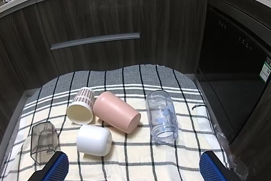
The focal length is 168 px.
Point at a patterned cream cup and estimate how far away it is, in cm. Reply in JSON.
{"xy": [81, 106], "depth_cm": 40.6}
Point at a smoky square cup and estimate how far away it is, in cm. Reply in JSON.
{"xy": [43, 139], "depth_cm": 38.4}
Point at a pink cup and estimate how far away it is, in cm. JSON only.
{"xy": [117, 111], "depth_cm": 39.5}
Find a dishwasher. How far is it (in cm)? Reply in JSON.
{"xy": [235, 60], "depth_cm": 64.1}
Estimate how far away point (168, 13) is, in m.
0.87
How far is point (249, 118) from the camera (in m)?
0.58
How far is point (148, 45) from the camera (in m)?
1.03
